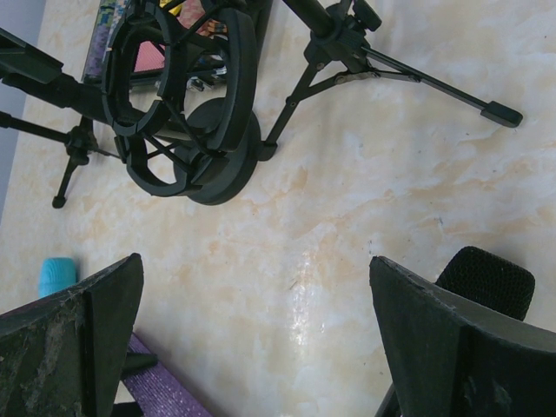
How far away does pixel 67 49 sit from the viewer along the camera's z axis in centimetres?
65.1

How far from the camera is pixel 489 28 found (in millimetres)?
254

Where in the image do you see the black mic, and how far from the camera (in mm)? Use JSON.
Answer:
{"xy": [488, 281], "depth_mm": 196}

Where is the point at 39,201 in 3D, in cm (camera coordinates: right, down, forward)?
(-40.3, -1.3, 61.8)

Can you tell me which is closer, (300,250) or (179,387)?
(300,250)

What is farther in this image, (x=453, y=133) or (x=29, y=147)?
(x=29, y=147)

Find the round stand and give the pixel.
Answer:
[223, 178]

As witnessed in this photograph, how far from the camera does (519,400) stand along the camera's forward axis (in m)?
0.06

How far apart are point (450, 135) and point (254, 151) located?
16.7cm

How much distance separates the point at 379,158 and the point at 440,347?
0.21 meters

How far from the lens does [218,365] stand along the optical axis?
33.9 cm

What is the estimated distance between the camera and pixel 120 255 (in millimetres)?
456

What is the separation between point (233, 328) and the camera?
33.6cm

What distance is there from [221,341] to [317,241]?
0.13 metres

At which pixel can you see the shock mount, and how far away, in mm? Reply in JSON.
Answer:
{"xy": [176, 96], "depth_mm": 140}

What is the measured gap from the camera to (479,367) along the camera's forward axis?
2.97 inches

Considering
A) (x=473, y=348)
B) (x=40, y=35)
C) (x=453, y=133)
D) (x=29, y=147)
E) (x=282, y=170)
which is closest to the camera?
(x=473, y=348)

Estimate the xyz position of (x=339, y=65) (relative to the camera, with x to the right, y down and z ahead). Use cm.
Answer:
(5.1, -12.0, 31.7)

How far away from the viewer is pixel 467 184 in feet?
0.81

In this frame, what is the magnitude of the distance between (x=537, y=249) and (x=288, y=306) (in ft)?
0.57
